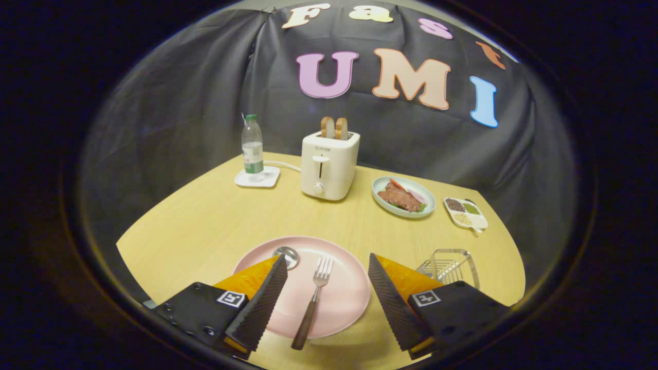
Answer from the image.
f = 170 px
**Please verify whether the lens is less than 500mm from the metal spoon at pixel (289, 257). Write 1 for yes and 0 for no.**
1

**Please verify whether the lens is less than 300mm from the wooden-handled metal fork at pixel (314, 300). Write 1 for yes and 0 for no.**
1

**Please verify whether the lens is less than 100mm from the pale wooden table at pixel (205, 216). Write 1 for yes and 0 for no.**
0

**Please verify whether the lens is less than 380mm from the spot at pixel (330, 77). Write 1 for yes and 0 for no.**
0

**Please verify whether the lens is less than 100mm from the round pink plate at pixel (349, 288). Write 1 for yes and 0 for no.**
0

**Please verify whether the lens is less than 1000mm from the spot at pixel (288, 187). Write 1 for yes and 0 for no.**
1

